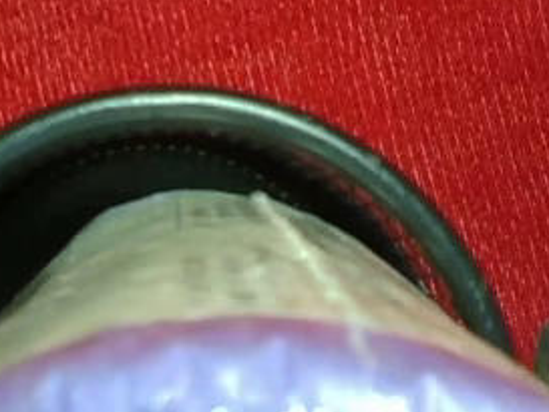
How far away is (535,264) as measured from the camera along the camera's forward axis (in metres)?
0.26

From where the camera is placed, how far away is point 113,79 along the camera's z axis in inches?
9.64

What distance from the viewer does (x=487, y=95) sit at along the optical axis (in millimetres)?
255

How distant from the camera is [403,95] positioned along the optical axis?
0.25 meters

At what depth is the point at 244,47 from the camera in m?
0.25

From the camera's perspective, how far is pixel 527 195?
0.26m

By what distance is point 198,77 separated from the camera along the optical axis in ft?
0.81

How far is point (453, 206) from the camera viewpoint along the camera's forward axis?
0.26m

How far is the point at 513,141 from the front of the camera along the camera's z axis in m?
0.26
